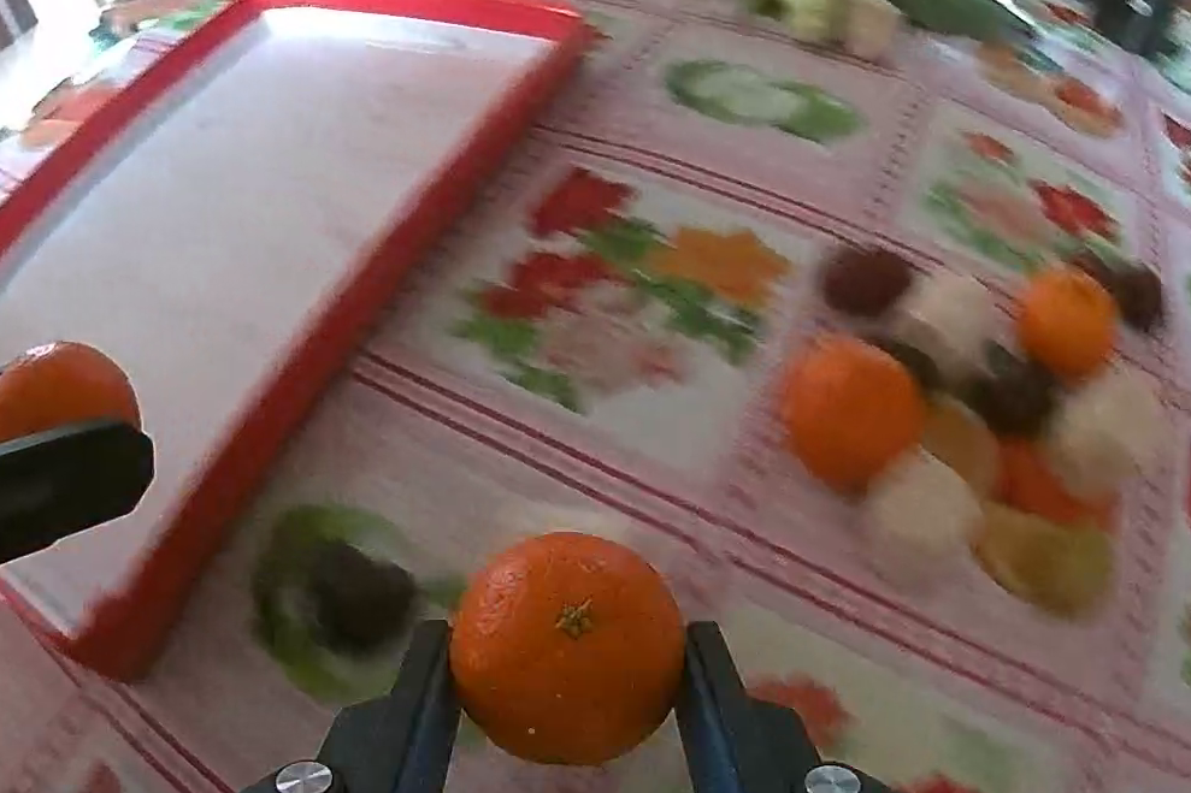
If you're looking at the pale peeled cylinder @ (1108, 433) in the image and want to look at the dark fruit @ (366, 602) next, which way do you shift your gaze, right or left? Answer: Left
If the column index for the dark fruit @ (366, 602) were accidentally copied from the pale peeled cylinder @ (1108, 433), would it be too large or too small, with columns numbered left to right? Answer: Too large
If a portrait-mode effect kept the foreground crisp and blurred the background, which of the orange @ (566, 634) or the dark fruit @ (366, 602) would end up sharper? Answer: The orange
If this photo were turned upside down, which would then appear lower in it: the pale peeled cylinder @ (1108, 433) or the dark fruit @ (366, 602)? Answer: The pale peeled cylinder
Would the orange @ (566, 634) need a longer hook than the pale peeled cylinder @ (1108, 433) to pull it in to the camera? Answer: No
